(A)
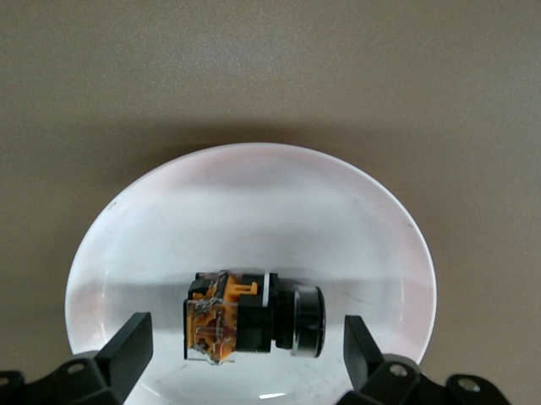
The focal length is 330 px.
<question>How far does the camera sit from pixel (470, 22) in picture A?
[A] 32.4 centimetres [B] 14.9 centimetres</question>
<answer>B</answer>
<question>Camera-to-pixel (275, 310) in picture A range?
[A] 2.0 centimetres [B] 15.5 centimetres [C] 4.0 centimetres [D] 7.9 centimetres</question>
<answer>B</answer>
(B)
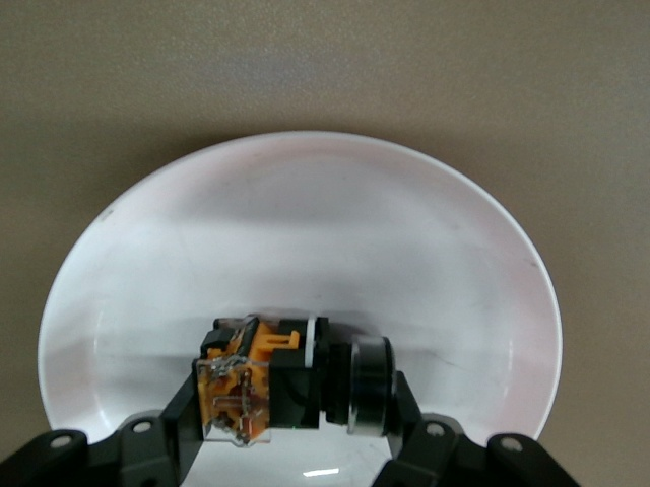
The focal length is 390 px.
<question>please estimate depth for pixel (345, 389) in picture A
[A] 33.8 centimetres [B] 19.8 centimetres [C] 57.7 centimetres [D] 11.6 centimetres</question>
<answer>B</answer>
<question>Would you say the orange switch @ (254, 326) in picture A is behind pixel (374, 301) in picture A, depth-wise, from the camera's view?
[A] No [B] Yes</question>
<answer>A</answer>
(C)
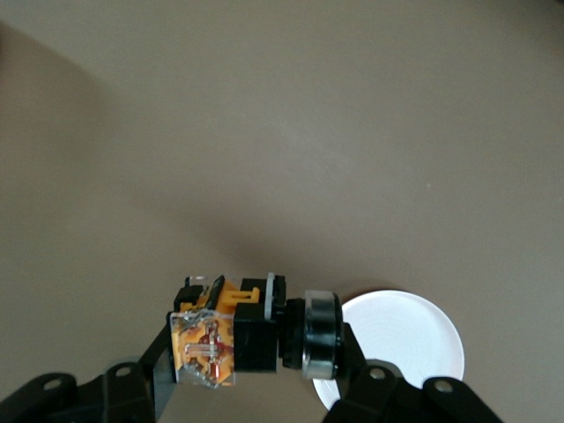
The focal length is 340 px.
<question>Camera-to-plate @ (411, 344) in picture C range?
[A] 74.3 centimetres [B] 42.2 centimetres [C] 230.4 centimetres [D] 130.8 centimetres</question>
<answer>B</answer>
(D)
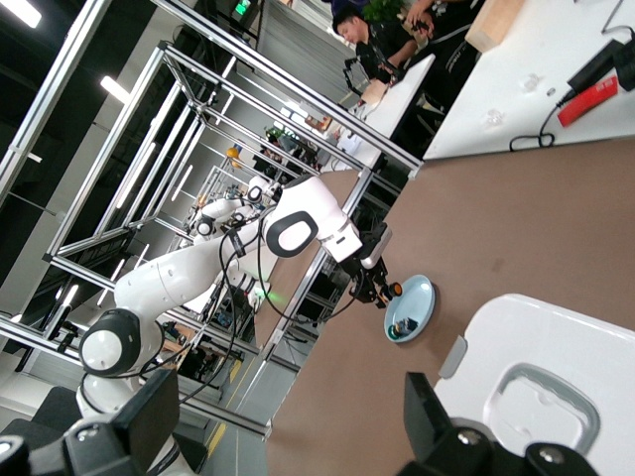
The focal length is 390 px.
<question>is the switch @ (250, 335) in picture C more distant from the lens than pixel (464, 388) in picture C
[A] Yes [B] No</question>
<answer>A</answer>
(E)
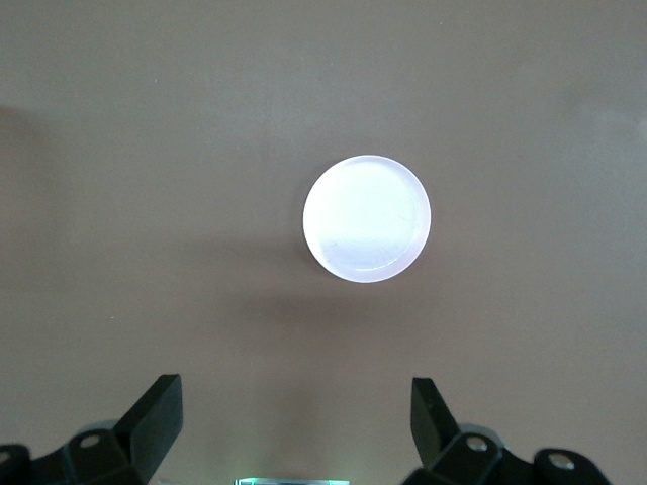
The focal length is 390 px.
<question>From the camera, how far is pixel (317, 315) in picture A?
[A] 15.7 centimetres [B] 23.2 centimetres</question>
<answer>A</answer>
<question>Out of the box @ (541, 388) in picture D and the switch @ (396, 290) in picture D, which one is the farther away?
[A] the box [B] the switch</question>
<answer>B</answer>
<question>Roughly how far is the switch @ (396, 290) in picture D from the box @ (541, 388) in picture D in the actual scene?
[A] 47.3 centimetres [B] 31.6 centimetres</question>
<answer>A</answer>
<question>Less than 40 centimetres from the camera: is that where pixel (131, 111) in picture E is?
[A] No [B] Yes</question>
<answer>A</answer>
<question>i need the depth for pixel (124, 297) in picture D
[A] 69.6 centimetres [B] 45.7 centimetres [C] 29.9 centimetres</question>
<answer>A</answer>
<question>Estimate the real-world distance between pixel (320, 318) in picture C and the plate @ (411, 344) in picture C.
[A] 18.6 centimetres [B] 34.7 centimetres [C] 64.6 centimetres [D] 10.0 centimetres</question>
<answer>B</answer>
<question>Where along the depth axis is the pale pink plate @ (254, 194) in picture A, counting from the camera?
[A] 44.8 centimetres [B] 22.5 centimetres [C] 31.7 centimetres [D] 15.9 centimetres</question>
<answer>D</answer>
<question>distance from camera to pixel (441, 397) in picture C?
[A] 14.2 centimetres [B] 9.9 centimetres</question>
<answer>B</answer>
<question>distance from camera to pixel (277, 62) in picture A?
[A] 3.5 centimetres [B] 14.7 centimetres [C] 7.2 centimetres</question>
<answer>B</answer>
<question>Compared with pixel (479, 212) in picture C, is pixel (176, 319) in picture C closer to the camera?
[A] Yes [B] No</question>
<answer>A</answer>
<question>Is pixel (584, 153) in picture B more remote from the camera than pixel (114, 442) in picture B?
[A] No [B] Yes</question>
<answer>B</answer>
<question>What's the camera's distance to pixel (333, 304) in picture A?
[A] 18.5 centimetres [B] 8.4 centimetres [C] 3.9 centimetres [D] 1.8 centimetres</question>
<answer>A</answer>
